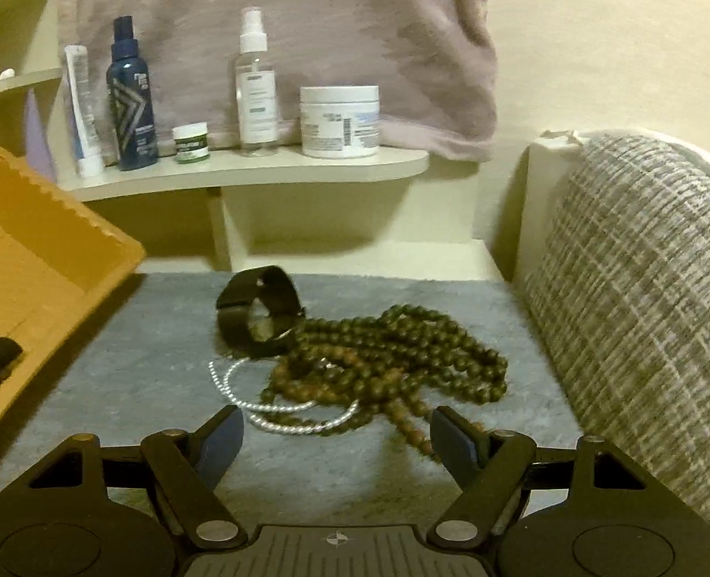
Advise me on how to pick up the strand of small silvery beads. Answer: Grip it gently and lift slowly, easing it free of the other beads so the strand doesn't snag or snap.
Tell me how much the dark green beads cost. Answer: I can't tell what the beads cost from a photo.
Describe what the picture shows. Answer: A gripper faces a grey-blue surface holding a tangle of green and brown beads, a strand of small silvery beads and a black band, with an orange tray at the left, a grey textured fabric item at the right, and bottles and jars on a pale shelf behind.
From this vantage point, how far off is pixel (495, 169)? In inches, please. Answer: 16.2
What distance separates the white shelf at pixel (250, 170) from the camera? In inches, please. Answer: 11.7
